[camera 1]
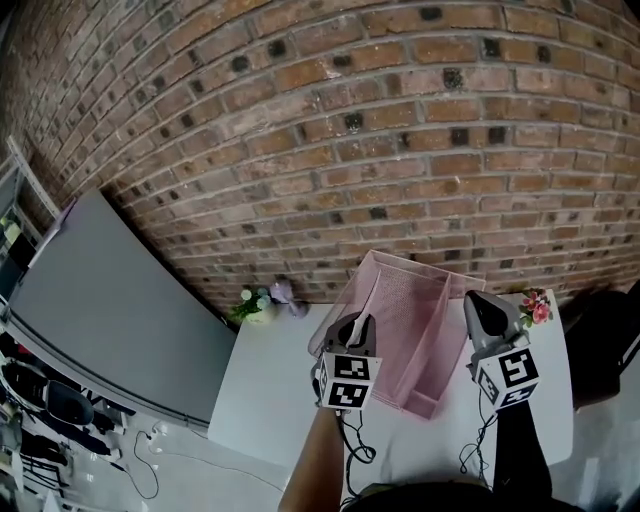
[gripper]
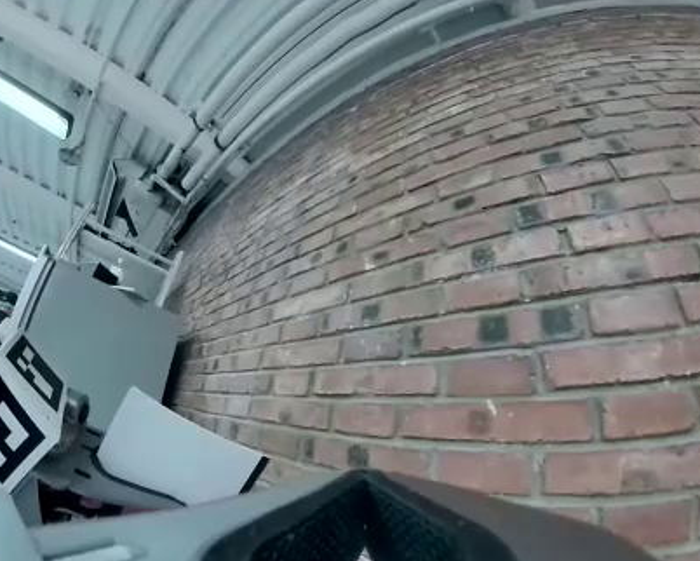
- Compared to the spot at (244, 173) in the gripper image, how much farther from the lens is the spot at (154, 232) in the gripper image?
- about 0.383 m
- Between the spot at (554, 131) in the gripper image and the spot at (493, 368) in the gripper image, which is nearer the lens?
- the spot at (493, 368) in the gripper image
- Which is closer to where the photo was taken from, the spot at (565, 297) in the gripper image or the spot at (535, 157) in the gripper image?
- the spot at (565, 297) in the gripper image
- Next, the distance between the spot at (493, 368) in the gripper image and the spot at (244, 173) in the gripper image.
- about 1.847 m
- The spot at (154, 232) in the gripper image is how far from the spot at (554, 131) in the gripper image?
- about 2.668 m
